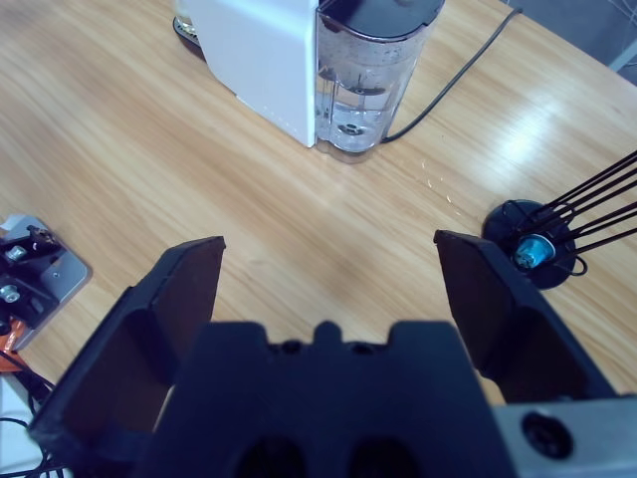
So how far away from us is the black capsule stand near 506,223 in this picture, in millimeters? 352 millimeters.
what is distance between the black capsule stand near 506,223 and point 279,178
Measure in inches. 11.0 inches.
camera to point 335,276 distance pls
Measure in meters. 0.333 meters.
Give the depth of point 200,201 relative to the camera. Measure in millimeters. 349 millimeters.
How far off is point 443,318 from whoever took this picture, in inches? 12.8 inches.
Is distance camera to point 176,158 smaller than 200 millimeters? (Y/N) N.
